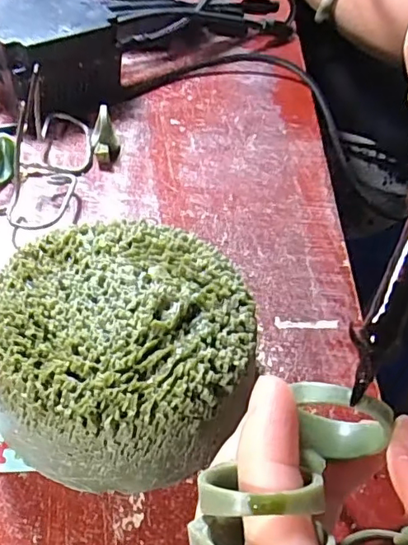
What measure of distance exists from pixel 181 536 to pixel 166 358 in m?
0.063

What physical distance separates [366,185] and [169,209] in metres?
0.464

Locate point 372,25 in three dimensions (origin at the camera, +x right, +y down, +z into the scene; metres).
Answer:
(0.141, -0.211, 0.523)

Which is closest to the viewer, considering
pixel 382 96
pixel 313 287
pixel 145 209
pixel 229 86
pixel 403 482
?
pixel 403 482

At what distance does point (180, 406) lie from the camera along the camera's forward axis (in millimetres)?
163

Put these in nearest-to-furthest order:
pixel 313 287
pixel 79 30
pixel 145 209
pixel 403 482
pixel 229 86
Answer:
pixel 403 482
pixel 313 287
pixel 145 209
pixel 79 30
pixel 229 86

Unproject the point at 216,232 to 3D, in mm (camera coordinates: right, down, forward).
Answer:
(5, -20, 290)

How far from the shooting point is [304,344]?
24.3cm

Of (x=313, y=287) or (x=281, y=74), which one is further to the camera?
(x=281, y=74)

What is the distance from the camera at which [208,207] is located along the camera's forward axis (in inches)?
12.01

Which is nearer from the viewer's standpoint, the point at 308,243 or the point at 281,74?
the point at 308,243

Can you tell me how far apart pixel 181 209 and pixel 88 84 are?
0.121 metres

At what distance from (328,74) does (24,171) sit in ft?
1.420

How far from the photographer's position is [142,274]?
19.6 cm

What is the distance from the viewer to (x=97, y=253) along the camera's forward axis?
207 millimetres

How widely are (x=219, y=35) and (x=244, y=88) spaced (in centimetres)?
7.5

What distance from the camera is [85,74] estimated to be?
13.75 inches

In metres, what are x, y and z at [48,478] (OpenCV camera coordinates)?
(-0.058, 0.077, 0.178)

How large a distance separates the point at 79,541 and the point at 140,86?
12.53 inches

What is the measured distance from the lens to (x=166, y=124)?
362mm

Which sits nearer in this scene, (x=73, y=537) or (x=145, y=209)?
(x=73, y=537)

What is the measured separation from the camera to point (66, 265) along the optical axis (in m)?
0.199

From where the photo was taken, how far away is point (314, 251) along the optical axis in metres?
0.288
